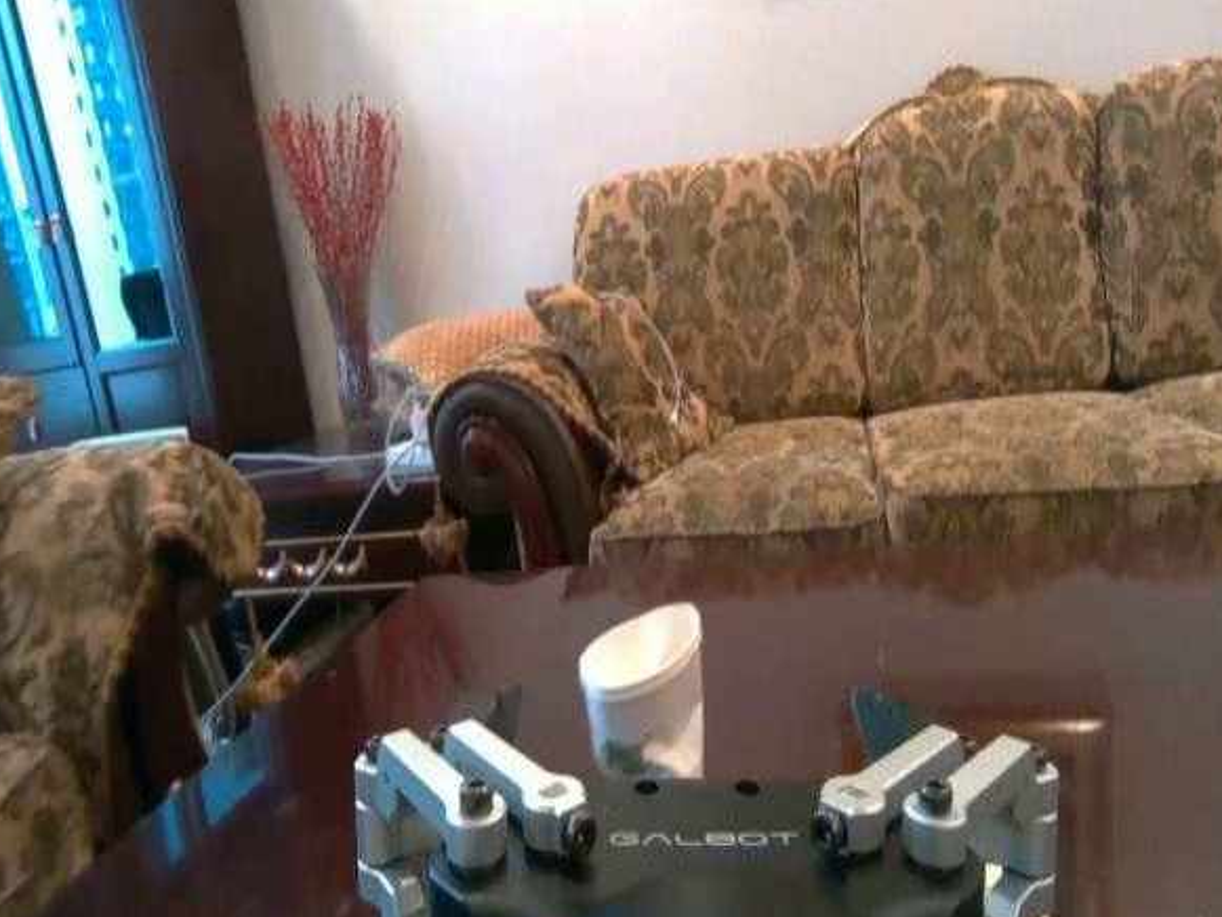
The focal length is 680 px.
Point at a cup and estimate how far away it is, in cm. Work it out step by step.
Position in the image: (646, 688)
Edges: (584, 694), (704, 690)
Size in the image = √((704 − 584)² + (694 − 690)²) = 120 px
Real size ≈ 6.7 cm
Distance = focal length × real size / size in the image = 680 × 6.7 / 120 = 38.0 cm
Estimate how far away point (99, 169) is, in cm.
201.8
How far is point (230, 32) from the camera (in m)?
2.172
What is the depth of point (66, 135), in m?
2.013
